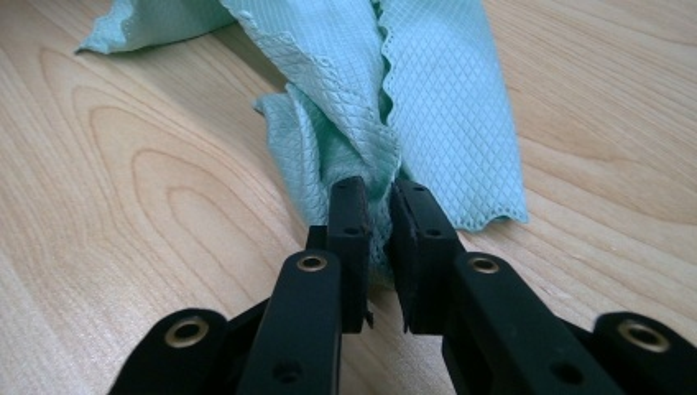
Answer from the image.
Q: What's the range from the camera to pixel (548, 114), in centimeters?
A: 14.5 cm.
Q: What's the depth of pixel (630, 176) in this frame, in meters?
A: 0.131 m.
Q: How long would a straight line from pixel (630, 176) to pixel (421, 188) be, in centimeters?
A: 9.6 cm.
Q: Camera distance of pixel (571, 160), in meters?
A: 0.133 m.
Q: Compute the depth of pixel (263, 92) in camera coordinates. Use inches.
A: 5.6 in.
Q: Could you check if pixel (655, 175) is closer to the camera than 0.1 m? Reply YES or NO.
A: NO.
